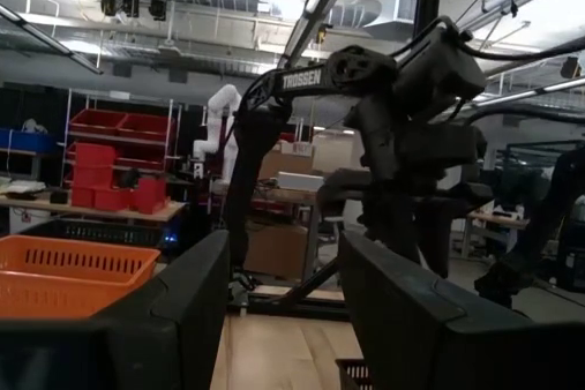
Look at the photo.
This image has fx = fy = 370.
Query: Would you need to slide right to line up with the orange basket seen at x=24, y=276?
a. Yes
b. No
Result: b.
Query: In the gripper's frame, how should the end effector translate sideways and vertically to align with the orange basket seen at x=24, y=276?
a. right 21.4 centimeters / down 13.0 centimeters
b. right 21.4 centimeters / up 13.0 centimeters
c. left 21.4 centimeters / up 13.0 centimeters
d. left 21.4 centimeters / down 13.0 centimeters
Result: d.
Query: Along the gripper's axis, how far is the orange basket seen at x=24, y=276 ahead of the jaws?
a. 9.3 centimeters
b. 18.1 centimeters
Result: b.
